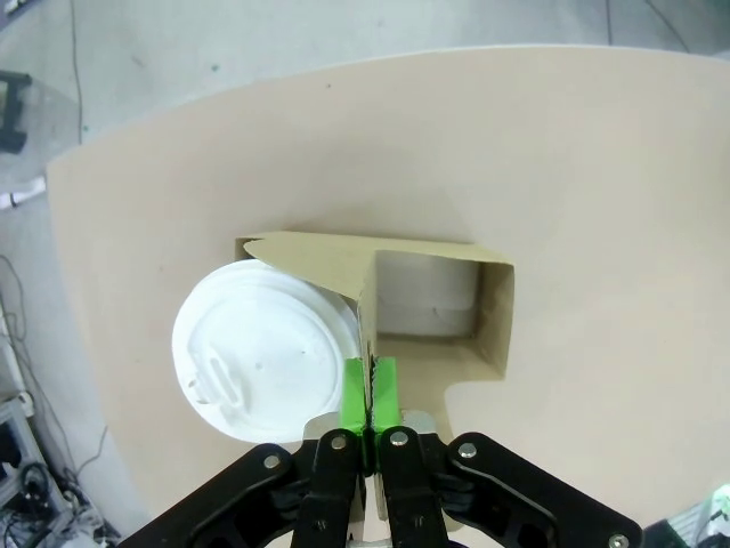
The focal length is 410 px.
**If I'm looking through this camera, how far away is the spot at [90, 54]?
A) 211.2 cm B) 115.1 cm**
B)

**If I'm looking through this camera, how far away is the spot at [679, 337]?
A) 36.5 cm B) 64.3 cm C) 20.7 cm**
A)

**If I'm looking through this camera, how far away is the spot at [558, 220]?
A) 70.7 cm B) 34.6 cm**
B)

